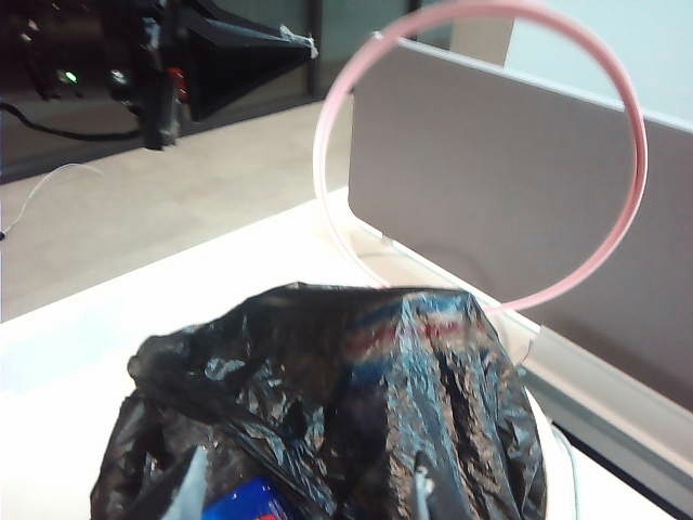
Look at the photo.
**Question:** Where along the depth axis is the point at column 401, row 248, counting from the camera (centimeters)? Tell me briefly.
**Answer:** Estimated at 87.9 centimeters.

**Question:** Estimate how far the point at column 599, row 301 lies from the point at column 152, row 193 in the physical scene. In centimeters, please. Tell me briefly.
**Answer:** Roughly 230.1 centimeters.

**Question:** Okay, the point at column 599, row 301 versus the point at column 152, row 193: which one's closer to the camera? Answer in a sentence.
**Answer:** That's the point at column 599, row 301.

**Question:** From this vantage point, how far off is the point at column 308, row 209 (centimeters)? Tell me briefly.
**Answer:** About 98.1 centimeters.

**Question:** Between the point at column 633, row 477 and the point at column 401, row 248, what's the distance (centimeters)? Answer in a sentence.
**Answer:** It comes to 47.7 centimeters.

